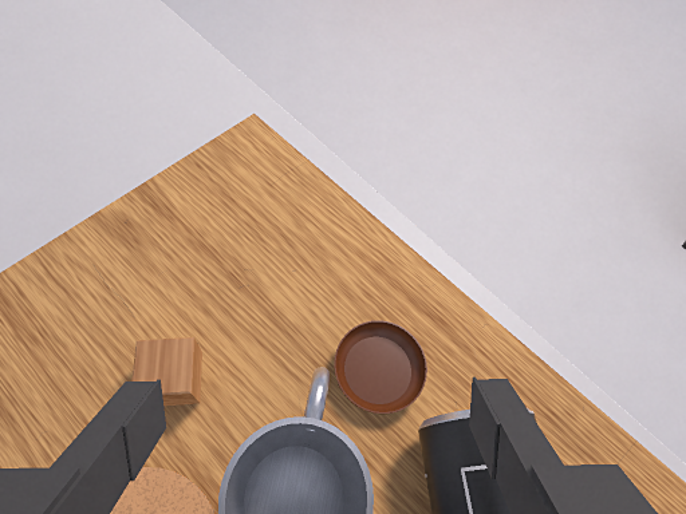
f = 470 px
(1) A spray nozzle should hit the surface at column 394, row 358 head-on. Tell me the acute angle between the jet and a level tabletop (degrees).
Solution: 90
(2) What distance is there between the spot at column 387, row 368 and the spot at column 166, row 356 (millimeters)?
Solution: 156
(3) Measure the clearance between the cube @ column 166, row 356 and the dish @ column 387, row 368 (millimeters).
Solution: 94
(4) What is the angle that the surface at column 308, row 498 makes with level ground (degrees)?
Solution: 0
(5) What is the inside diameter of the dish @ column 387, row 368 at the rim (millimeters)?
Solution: 66
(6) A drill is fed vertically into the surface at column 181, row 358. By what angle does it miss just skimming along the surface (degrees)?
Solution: 90
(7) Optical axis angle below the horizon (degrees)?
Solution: 62
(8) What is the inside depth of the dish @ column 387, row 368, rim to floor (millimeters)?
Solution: 13
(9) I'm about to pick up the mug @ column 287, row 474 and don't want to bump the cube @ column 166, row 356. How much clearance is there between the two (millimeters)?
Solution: 55
